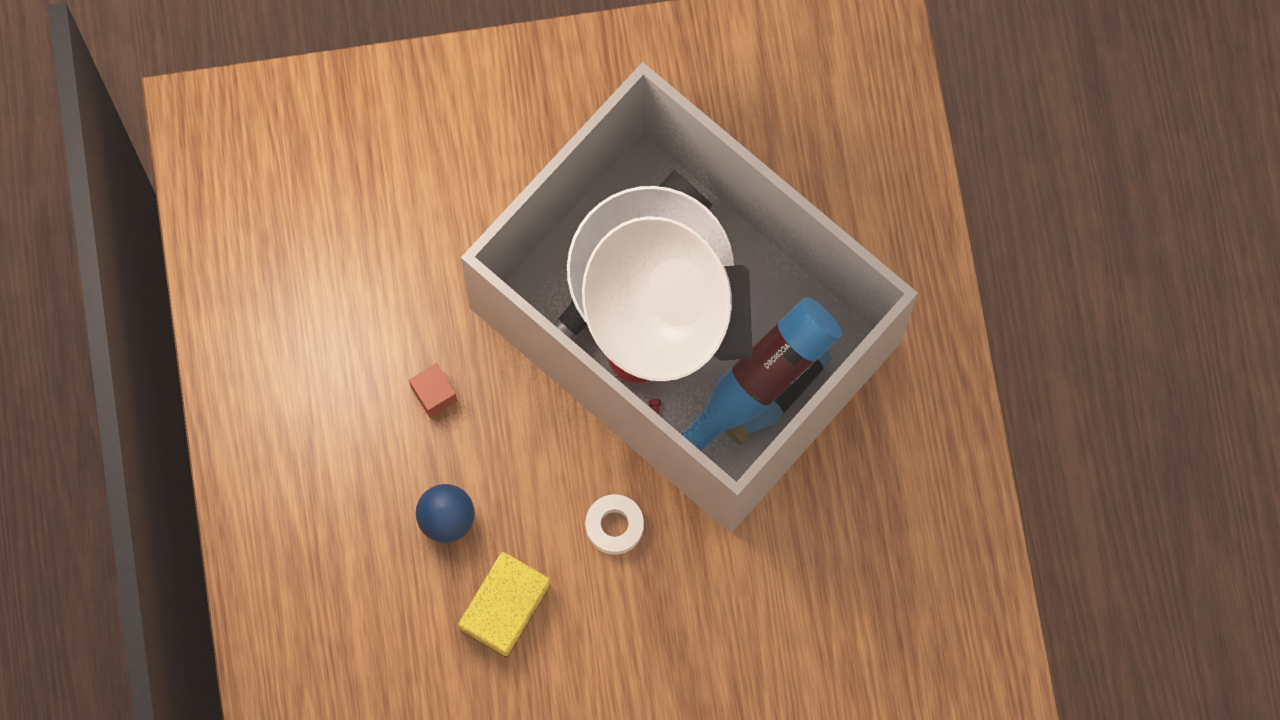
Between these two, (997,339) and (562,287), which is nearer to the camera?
(562,287)

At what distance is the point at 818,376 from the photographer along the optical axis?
389.3 cm

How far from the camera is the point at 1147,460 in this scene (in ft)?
15.343

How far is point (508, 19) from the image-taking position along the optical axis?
482.3 cm

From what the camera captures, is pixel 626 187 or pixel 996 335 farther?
pixel 996 335

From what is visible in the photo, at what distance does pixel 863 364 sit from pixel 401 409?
0.541 metres

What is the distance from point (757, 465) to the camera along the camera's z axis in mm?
3646

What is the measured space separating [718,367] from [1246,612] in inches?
43.03

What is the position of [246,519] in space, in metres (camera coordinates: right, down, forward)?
(-0.447, 0.181, 3.852)

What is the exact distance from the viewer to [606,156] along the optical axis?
3.890m

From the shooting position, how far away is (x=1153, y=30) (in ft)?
15.831

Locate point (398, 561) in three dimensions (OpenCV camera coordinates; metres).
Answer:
(-0.274, 0.228, 3.842)

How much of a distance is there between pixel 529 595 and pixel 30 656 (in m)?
1.080

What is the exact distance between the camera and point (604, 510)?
151.09 inches

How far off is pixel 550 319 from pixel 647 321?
0.631 feet

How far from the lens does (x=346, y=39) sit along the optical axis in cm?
481.5
